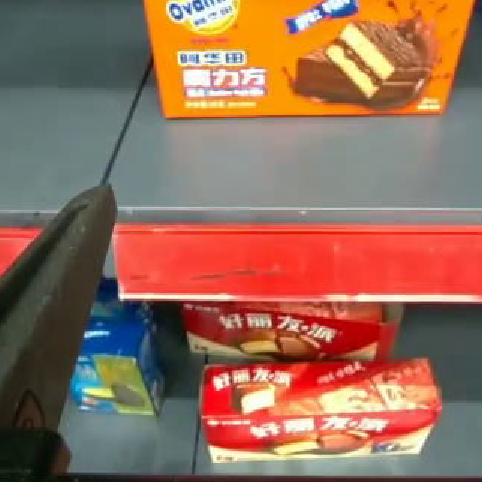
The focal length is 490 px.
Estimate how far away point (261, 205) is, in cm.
25.6
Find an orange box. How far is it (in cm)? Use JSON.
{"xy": [312, 30], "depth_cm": 27.5}
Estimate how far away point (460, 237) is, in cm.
24.8
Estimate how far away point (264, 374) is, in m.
0.537
